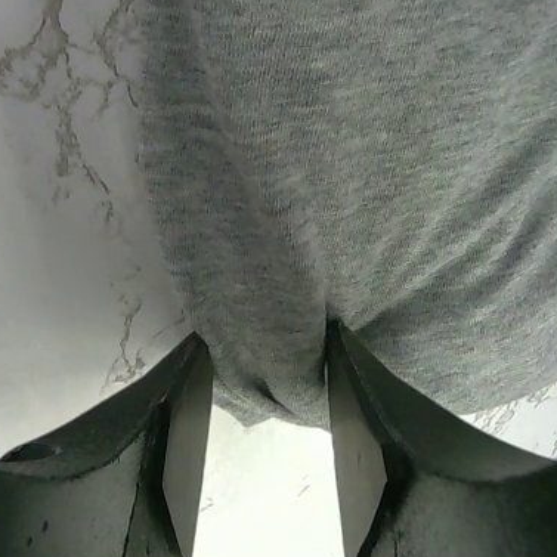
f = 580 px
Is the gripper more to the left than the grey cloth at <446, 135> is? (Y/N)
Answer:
Y
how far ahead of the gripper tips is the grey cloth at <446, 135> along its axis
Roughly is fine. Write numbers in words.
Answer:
Thirty-seven millimetres
